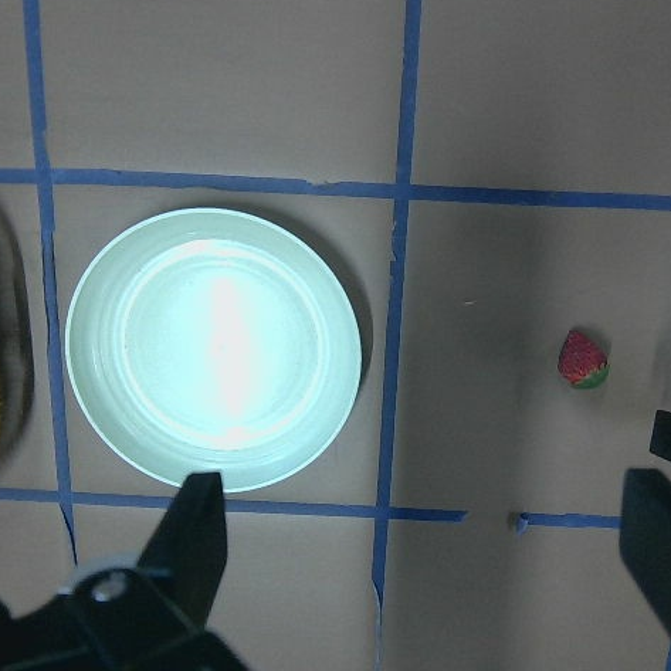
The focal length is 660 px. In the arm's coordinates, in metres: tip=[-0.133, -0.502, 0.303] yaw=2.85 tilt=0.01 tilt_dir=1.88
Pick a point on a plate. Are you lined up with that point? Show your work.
Plate: at (213, 334)
Going straight down, the gripper lands at: (397, 288)
Gap right in the image: about -0.128 m
Gap up in the image: about -0.029 m
Image right, in the arm's axes = (cos(yaw), sin(yaw)) = (cos(2.85), sin(2.85)) = (-0.958, 0.287)
Image up, in the arm's axes = (-sin(yaw), cos(yaw)) = (-0.287, -0.958)
Move = gap right * image right + gap up * image up = -0.128 * (-0.958, 0.287) + (-0.029) * (-0.287, -0.958) = (0.131, -0.009) m
Goal = tip + move = (-0.133, -0.502) + (0.131, -0.009) = (-0.002, -0.511) m
Distance to move = sqrt(0.131^2 + (-0.009)^2) = 0.131 m
Lined up (within 0.02 m)? 0.131 >= 0.02, so no
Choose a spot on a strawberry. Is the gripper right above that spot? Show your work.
Strawberry: at (582, 359)
Going straight down, the gripper lands at: (397, 288)
Gap right in the image: about 0.122 m
Gap up in the image: about -0.047 m
Image right, in the arm's axes = (cos(yaw), sin(yaw)) = (cos(2.85), sin(2.85)) = (-0.958, 0.287)
Image up, in the arm's axes = (-sin(yaw), cos(yaw)) = (-0.287, -0.958)
Move = gap right * image right + gap up * image up = 0.122 * (-0.958, 0.287) + (-0.047) * (-0.287, -0.958) = (-0.103, 0.080) m
Goal = tip + move = (-0.133, -0.502) + (-0.103, 0.080) = (-0.236, -0.422) m
Distance to move = sqrt((-0.103)^2 + 0.080^2) = 0.130 m
Lined up (within 0.02 m)? 0.130 >= 0.02, so no
